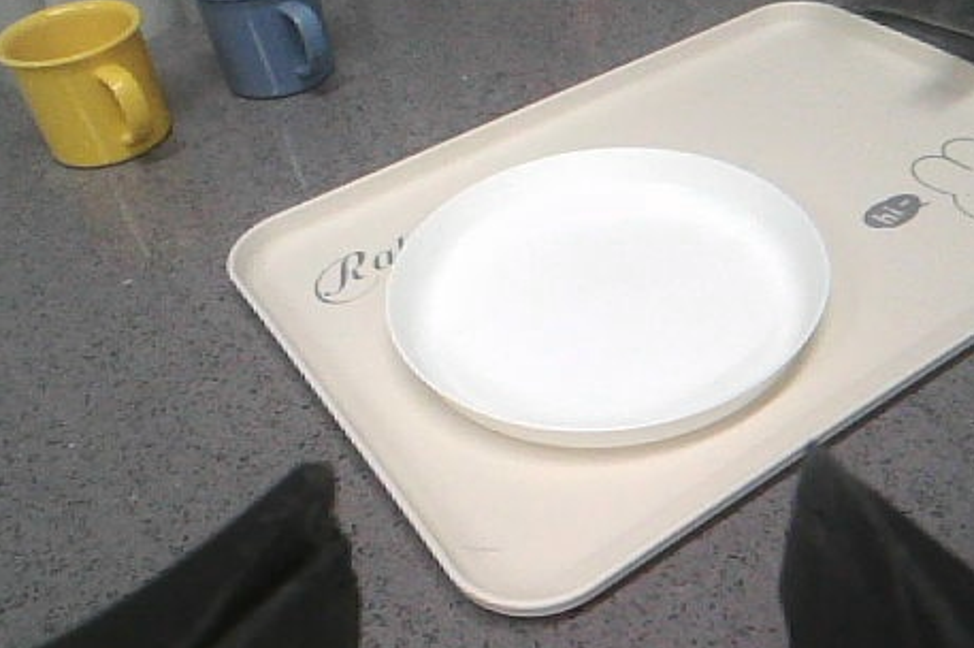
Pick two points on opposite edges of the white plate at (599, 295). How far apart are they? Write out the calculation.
Actual size ≈ 18.0 cm
Opposite edges: (388, 296), (825, 296)
Size in pixels = 825 - 388 = 437 px
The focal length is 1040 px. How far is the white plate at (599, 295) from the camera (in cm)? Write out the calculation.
Depth = focal length × actual size / size in pixels = 1040 × 18.0 / 437 = 42.8 cm
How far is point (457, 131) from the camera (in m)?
0.579
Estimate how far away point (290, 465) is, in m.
0.401
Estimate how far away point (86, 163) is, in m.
0.585
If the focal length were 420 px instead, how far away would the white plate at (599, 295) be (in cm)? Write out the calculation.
Depth = focal length × actual size / size in pixels = 420 × 18.0 / 437 = 17.3 cm
